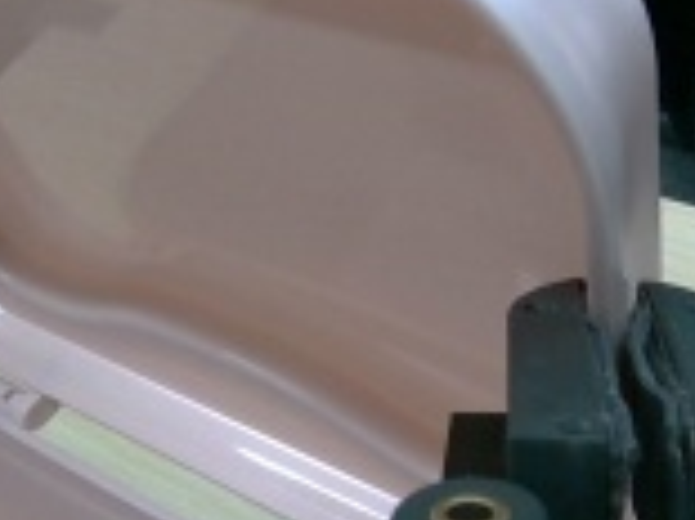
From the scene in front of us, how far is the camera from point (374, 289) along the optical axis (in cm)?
18.0

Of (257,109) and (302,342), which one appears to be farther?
(302,342)

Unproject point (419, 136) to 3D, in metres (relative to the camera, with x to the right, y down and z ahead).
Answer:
(0.011, -0.018, 0.140)

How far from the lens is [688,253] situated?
0.53m

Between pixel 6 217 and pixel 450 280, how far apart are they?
12.3 centimetres

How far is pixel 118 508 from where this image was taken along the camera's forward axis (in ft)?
0.83

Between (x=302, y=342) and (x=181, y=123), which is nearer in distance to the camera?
(x=181, y=123)

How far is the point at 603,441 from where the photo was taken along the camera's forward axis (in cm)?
7.3

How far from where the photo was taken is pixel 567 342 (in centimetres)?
8.9

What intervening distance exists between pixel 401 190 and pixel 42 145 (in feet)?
0.29

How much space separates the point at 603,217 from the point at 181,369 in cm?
16.2

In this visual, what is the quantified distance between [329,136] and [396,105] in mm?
22

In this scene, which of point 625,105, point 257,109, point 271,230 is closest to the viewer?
point 625,105

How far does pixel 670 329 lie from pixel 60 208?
167 millimetres

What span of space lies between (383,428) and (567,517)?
0.13 m

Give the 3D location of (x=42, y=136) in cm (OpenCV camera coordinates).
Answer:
(-5.9, -2.4, 21.0)

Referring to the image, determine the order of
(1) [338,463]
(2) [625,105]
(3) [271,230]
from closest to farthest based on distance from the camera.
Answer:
(2) [625,105]
(3) [271,230]
(1) [338,463]

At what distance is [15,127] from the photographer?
0.697 ft

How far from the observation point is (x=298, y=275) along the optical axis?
19.3 centimetres

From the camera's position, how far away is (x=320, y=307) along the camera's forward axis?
195 mm

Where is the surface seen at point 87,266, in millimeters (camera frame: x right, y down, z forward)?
(-59, 2, 241)

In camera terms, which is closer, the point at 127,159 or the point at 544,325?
the point at 544,325

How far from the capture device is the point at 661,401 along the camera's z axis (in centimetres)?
8.1
